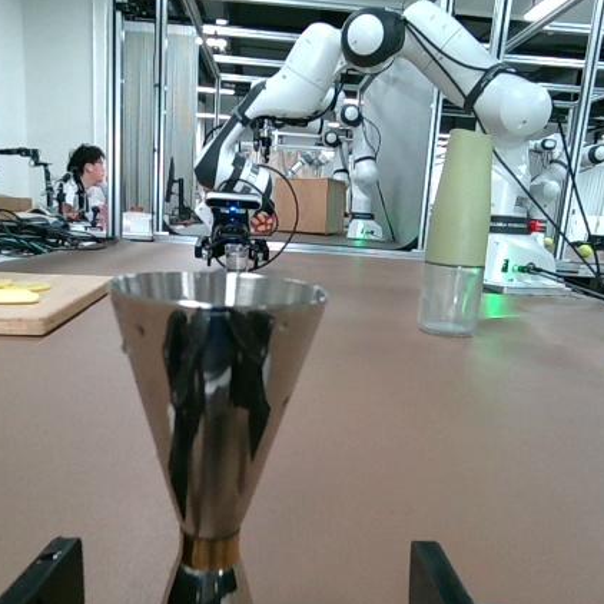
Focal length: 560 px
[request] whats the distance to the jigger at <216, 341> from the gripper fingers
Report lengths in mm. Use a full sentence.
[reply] The straight-line distance between the gripper tips and the jigger at <216, 341> is 87 millimeters.
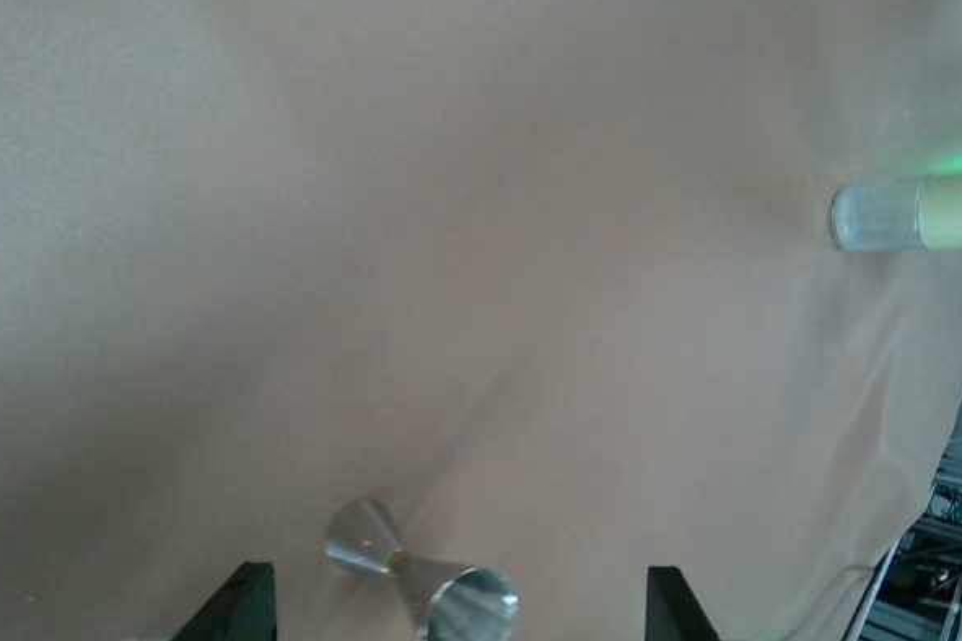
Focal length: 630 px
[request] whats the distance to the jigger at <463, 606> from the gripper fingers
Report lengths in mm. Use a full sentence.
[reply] The straight-line distance between the gripper tips and the jigger at <463, 606> is 135 millimeters.
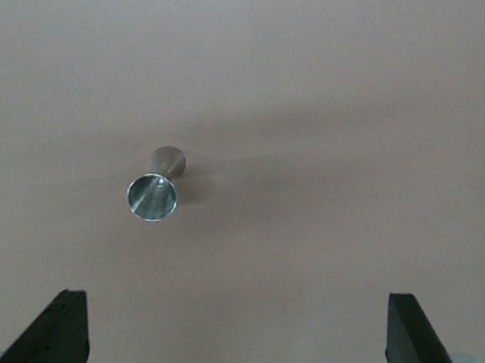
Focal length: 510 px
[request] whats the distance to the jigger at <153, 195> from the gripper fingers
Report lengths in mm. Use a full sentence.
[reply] The straight-line distance between the gripper tips and the jigger at <153, 195> is 355 millimeters.
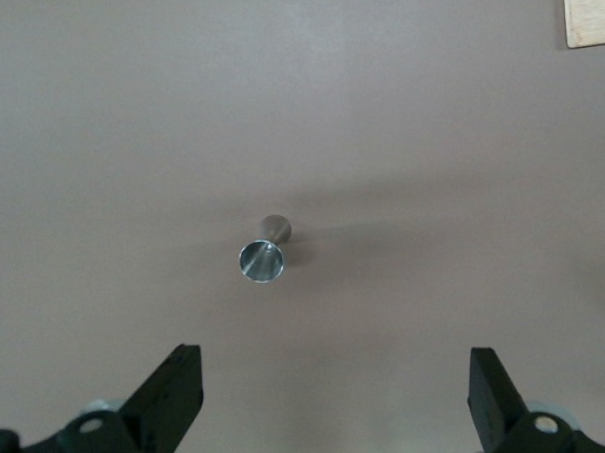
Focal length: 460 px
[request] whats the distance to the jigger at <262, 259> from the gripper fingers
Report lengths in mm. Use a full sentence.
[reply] The straight-line distance between the gripper tips and the jigger at <262, 259> is 351 millimeters.
